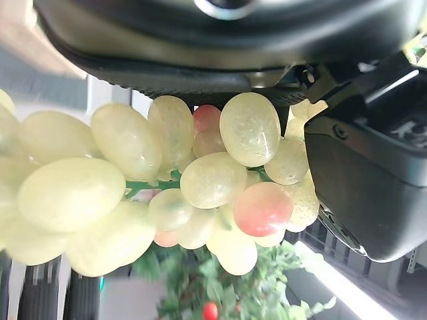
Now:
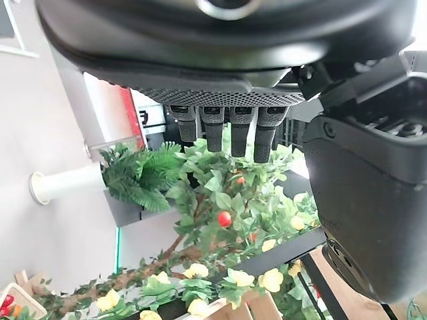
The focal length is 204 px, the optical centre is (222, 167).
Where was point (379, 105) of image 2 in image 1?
on the gripper
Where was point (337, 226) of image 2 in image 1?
on the gripper
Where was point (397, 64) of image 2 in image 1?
on the gripper
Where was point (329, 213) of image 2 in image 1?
on the gripper
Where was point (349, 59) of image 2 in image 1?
on the gripper
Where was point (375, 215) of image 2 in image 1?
on the gripper
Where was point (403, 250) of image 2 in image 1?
on the gripper
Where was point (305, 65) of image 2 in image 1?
on the gripper
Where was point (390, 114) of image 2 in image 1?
on the gripper
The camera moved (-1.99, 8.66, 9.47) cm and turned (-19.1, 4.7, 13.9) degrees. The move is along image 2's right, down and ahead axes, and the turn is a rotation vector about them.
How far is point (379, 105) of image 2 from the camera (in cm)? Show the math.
Match in image 1: it moves with the camera, so can't triangulate
Depth by eye ≈ 5.7 cm
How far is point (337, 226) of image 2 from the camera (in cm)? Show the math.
Match in image 1: it moves with the camera, so can't triangulate
Depth by eye ≈ 8.8 cm
